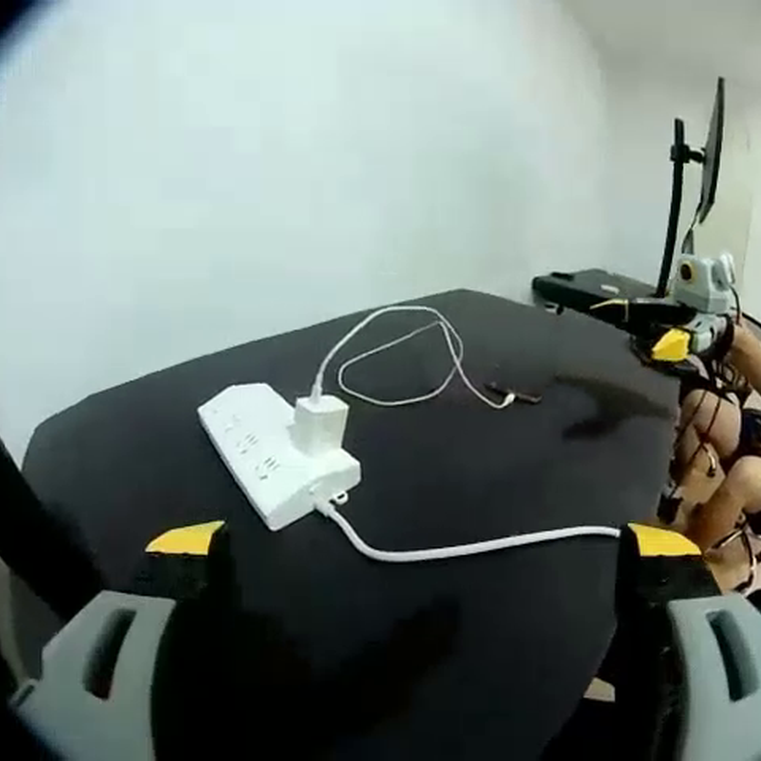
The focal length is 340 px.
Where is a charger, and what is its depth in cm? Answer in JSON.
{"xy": [321, 425], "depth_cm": 28.1}
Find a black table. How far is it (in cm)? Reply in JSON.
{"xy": [539, 476], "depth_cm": 32.4}
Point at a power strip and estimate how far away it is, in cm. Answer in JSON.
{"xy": [273, 452], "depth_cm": 28.2}
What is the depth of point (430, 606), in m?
0.198
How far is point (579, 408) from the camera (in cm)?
44.5
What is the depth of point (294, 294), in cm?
64.2
